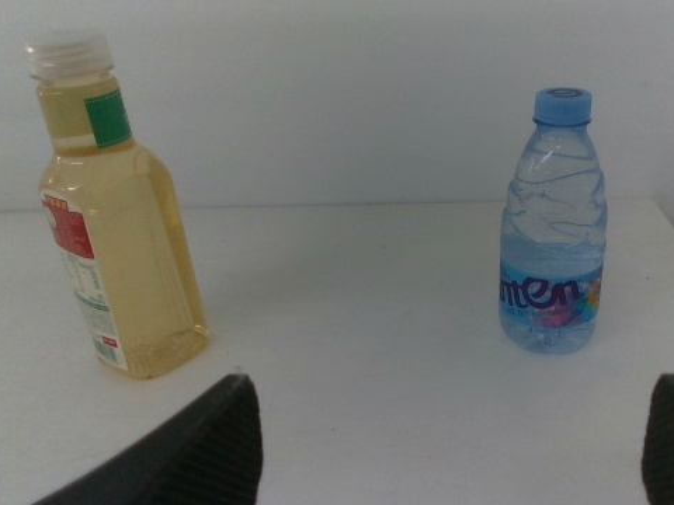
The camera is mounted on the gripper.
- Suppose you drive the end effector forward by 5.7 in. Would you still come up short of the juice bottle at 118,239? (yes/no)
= Yes
